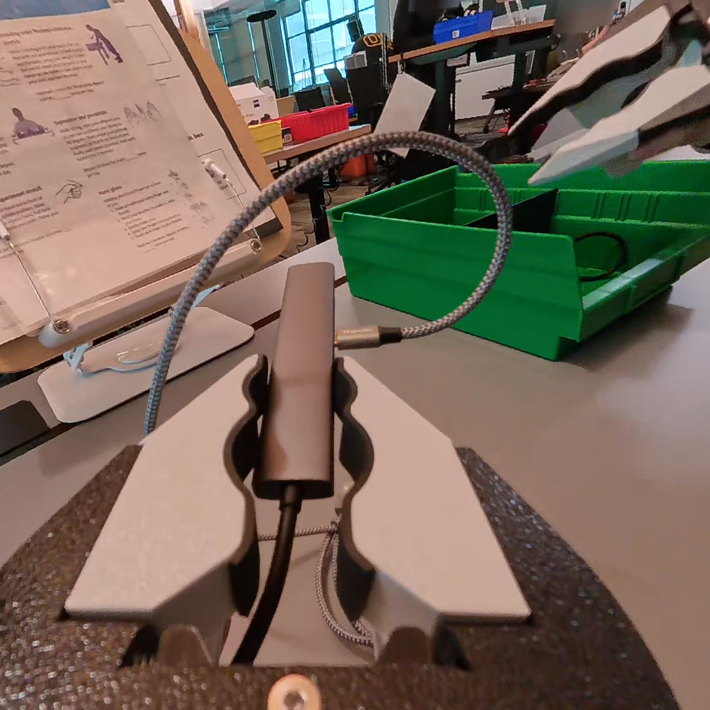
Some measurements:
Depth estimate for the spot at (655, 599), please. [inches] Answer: Around 7.9 in
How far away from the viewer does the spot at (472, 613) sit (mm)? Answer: Around 62 mm
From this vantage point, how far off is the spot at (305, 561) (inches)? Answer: Around 9.0 in
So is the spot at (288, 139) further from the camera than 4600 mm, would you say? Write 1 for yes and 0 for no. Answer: 0
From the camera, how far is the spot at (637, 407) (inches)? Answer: Around 12.5 in
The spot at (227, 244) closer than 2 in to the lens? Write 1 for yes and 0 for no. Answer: 0
